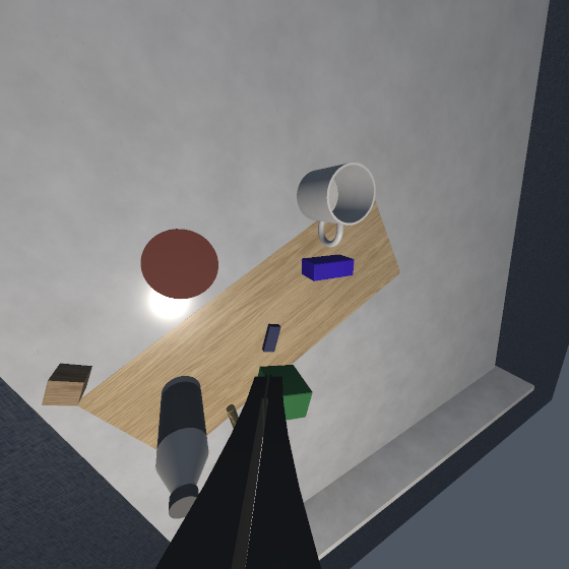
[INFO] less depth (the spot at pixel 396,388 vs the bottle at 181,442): the bottle at 181,442
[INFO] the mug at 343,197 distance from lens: 0.394 m
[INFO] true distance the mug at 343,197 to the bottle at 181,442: 0.411 m
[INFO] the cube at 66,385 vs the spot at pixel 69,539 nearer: the cube at 66,385
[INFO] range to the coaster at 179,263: 0.344 m
